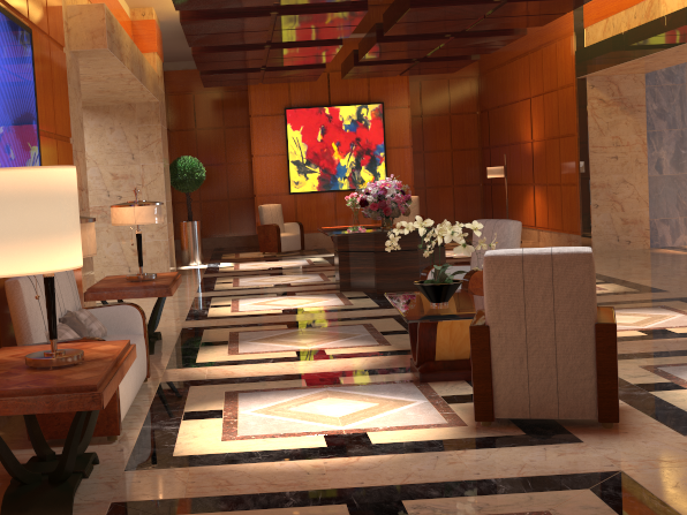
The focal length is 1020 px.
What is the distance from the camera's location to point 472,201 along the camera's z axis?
23.2 metres

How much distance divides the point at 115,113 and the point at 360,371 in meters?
9.46

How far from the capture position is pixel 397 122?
2072 cm

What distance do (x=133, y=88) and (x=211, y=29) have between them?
162 centimetres

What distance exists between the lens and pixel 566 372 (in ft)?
17.8

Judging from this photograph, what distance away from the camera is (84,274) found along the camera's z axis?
9.53m

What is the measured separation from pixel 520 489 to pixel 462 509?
1.23 ft

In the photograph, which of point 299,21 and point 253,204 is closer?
point 299,21

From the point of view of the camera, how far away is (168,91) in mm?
22389

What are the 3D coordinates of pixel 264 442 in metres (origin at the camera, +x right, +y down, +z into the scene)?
(-0.42, 0.99, 5.43)

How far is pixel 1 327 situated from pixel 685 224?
515 inches

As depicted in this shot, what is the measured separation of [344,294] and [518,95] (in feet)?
29.7

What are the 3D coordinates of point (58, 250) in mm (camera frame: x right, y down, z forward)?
(-519, -13, 1824)

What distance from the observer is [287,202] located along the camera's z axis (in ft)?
67.6

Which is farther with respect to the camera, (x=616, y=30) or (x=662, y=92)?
(x=662, y=92)

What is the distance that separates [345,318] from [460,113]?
1371 centimetres

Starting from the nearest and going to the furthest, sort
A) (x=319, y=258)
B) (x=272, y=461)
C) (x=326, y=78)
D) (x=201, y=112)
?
(x=272, y=461)
(x=319, y=258)
(x=326, y=78)
(x=201, y=112)

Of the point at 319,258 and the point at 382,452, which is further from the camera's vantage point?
the point at 319,258

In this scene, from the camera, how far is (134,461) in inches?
203

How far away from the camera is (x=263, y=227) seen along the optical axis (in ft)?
64.7

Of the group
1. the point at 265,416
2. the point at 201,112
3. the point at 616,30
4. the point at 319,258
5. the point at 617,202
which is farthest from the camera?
the point at 201,112

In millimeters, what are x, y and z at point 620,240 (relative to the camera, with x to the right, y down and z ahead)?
(4327, -270, 16470)

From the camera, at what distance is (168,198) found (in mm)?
16433
